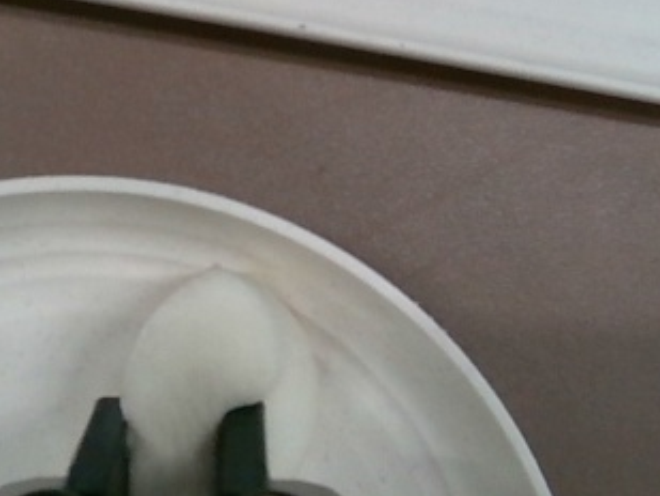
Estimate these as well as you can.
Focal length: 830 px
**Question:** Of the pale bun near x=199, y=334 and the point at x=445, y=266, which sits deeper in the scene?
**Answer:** the point at x=445, y=266

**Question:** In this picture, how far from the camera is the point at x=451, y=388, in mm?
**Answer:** 173 millimetres

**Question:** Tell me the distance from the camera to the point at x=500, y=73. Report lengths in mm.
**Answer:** 201 millimetres

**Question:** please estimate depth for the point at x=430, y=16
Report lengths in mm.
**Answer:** 196 millimetres

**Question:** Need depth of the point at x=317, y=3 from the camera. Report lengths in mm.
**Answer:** 190 millimetres

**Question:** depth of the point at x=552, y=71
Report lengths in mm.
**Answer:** 195 millimetres

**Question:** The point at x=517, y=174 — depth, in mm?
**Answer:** 200 millimetres

